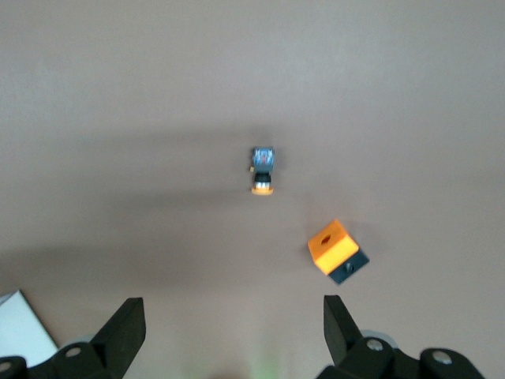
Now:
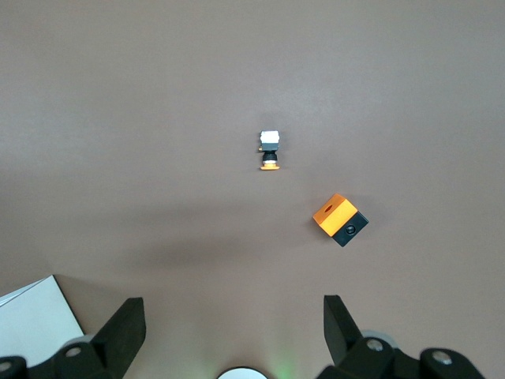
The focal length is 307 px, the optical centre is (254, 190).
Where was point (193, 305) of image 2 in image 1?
[174, 324]
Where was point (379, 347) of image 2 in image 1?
on the gripper
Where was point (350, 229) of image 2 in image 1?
[348, 267]
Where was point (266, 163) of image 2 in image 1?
[258, 186]
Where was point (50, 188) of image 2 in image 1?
[8, 199]
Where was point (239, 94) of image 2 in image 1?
[229, 101]
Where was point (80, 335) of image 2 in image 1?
[54, 352]
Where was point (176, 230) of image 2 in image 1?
[155, 250]
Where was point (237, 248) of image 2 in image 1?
[223, 271]
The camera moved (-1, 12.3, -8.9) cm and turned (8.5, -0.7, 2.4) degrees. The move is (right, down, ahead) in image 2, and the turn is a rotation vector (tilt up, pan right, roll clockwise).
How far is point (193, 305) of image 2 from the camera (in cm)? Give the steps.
In image 1: (174, 324)
Lens distortion: small
Without the rotation = (174, 324) rotated by (-8.5, 0.7, -2.4) degrees = (179, 385)
Disparity in y = 385 - 305 = 80 px
Pixels from centre = 385 - 190 = 195 px
Depth = (focal length · move down - pixels from centre · move ahead) / disparity = (307 · 12.3 - 195 · (-8.9)) / 80 = (3776.1 - (-1735.5)) / 80 = 5511.6 / 80 = 68.9 cm
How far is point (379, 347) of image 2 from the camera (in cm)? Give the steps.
In image 1: it moves with the camera, so can't triangulate
Depth ≈ 10.3 cm
